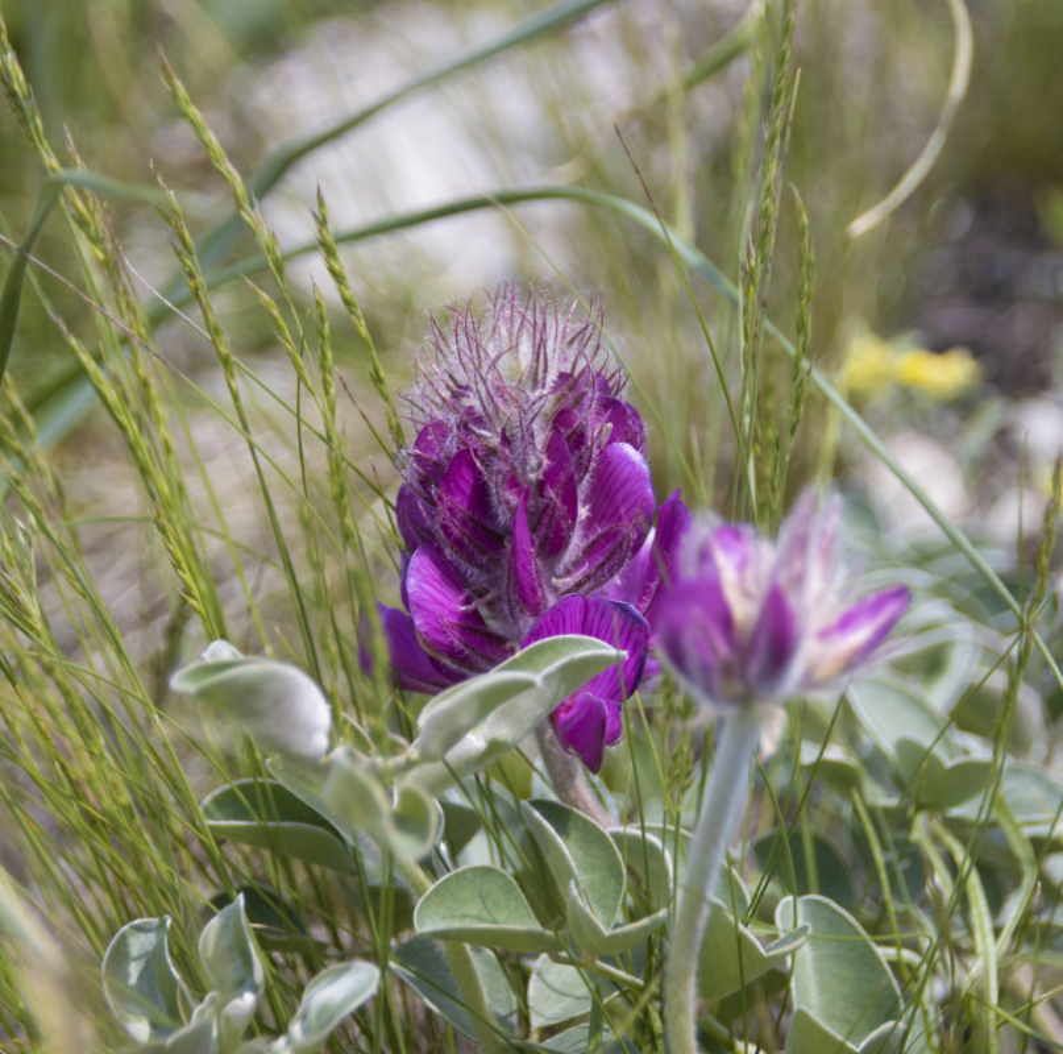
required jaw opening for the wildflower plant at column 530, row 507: 3.7 centimeters.
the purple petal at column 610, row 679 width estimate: 1.6 centimeters.
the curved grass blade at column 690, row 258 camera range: 22.3 centimeters.
